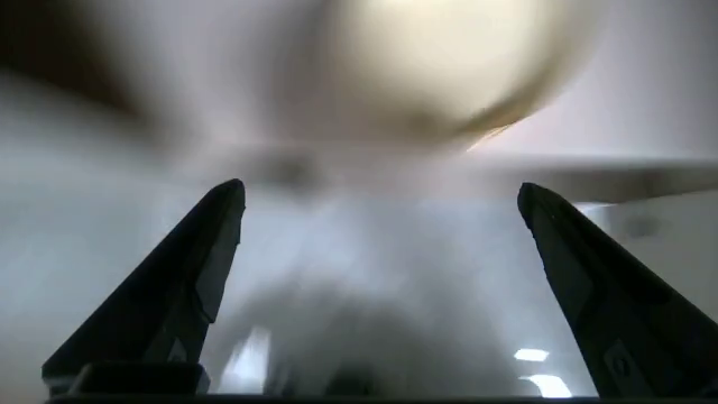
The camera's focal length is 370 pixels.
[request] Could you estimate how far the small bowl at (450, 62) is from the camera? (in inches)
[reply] 10.1 in from the camera.
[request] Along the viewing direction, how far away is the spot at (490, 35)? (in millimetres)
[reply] Maybe 250 mm.
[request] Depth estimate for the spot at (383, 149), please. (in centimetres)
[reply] The depth is 26.8 cm.
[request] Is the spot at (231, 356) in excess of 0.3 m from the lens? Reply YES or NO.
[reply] YES
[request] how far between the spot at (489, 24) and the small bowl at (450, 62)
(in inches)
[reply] Looks like 1.4 in.
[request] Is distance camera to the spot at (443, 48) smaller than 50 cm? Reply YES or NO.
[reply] YES
